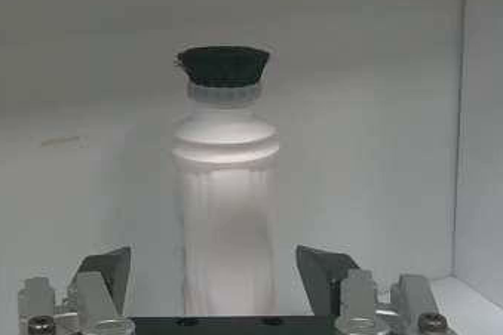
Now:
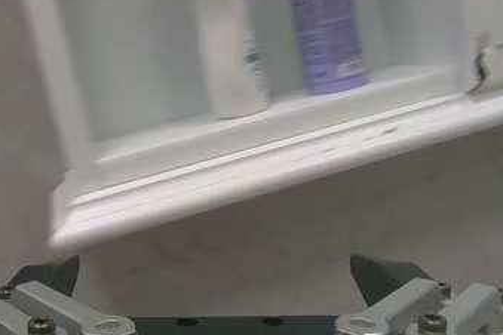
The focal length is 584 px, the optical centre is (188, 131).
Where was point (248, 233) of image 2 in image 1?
out of view
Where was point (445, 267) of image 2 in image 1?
out of view
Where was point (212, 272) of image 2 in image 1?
out of view
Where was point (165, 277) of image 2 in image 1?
out of view
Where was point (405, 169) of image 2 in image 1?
out of view
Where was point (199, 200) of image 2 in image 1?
out of view
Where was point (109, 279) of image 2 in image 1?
out of view
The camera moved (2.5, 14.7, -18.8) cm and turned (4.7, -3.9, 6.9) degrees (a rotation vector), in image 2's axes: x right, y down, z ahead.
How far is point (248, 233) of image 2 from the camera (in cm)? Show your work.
Match in image 1: out of view, so can't triangulate
Depth by eye ≈ 46.1 cm
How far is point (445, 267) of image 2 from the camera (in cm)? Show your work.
Match in image 1: out of view, so can't triangulate
Depth by eye ≈ 51.0 cm
